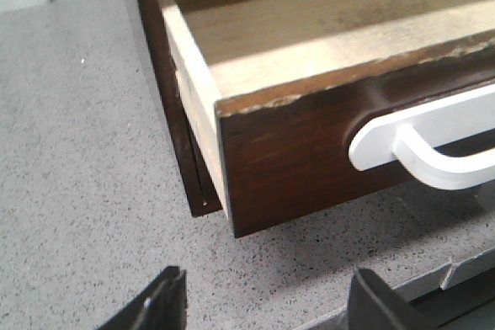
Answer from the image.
Forward distance along the gripper's pointing direction, fingertips to the drawer located at [283, 73] (mm)? No need to be exact. Number only.
Answer: 206
Forward distance along the gripper's pointing direction, fingertips to the white handle located at [439, 170] (mm)? No need to be exact. Number only.
Answer: 69
How far left/right must the TCP travel to sit in line with the drawer located at [283, 73] (mm)? No need to be exact. Number only. Count left as positive.
Answer: -13
The drawer located at [283, 73] relative to the end effector axis, up/down, as seen from the wrist camera (mm)? No need to be exact. Number only. Count down as positive.
Answer: -38
From the jaws, how far left or right is the white handle located at [439, 170] (mm)? No need to be exact. Number only. Use signs: + is left.
Answer: -73
